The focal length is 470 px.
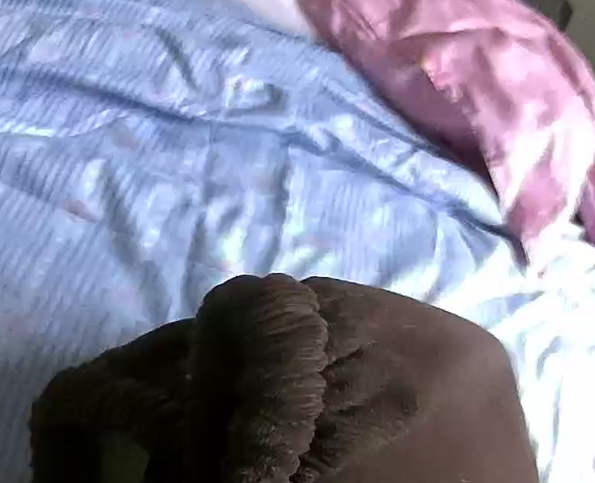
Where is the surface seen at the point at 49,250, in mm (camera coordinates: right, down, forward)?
(-140, 0, 241)

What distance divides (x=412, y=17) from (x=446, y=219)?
23.1 centimetres

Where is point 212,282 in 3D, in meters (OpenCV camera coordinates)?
(-0.051, 0.024, 0.277)

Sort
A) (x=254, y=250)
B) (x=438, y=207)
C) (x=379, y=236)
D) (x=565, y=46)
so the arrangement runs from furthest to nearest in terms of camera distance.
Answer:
1. (x=565, y=46)
2. (x=438, y=207)
3. (x=379, y=236)
4. (x=254, y=250)

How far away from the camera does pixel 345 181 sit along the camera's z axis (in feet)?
1.264

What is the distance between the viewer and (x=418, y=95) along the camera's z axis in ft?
1.542

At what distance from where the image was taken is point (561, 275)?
533 mm

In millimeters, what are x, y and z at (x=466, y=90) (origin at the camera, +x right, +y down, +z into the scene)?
(182, -168, 461)

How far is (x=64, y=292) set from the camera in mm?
232

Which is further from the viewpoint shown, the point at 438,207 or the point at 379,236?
the point at 438,207

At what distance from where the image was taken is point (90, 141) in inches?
11.62

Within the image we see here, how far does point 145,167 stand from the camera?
0.299m

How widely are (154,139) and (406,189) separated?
0.746ft

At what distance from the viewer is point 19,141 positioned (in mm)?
265

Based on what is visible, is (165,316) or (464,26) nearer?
(165,316)

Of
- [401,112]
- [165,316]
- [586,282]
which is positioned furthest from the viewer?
[586,282]

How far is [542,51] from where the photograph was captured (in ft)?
1.851

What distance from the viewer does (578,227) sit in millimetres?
672

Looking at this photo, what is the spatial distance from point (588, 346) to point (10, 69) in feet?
2.176

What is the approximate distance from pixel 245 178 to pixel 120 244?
0.109 metres

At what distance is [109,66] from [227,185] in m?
0.140

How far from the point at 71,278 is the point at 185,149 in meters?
0.134

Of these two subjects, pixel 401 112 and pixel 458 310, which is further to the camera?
pixel 401 112
